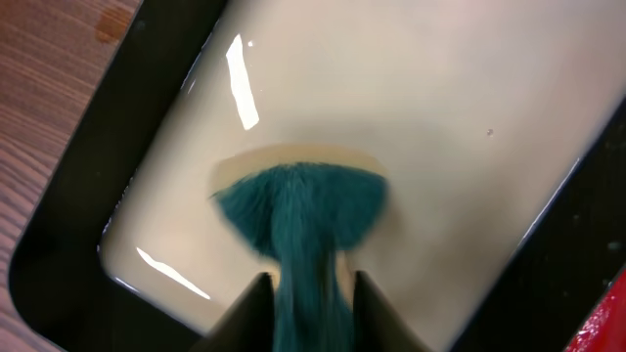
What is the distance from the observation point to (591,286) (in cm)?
10.9

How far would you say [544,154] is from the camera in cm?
14.0

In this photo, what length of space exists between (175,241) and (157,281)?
2.3 centimetres

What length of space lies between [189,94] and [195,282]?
91 mm

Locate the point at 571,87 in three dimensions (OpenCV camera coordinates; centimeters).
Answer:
(11.3, -3.9, 13.7)

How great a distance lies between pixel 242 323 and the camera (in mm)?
65

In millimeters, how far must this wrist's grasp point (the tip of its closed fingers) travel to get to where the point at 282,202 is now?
45

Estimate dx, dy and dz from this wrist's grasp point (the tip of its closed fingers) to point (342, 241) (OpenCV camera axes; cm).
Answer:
(1.4, -0.6, 4.2)

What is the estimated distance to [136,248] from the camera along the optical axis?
15.5 centimetres

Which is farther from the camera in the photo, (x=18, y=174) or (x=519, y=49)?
(x=18, y=174)

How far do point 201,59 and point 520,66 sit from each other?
5.64 inches

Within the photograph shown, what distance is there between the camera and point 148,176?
152mm

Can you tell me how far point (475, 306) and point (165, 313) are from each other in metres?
0.15

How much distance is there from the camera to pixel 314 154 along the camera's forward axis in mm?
147

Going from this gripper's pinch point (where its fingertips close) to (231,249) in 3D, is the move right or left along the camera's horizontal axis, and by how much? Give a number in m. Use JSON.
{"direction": "left", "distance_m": 0.039}

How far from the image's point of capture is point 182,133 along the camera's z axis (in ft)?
0.49

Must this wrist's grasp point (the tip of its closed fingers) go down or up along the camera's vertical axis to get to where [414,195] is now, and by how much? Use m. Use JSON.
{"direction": "up", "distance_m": 0.025}

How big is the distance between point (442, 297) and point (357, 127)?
0.09m

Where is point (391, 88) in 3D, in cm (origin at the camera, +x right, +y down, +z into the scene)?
(3.5, -4.0, 14.3)

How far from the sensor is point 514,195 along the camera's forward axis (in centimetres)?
14.2

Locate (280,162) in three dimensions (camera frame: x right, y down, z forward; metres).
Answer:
(-0.016, -0.007, 0.149)

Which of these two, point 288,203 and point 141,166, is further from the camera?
point 141,166

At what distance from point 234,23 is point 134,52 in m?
0.05

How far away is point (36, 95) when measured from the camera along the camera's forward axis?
0.515ft

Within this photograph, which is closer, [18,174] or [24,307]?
[24,307]
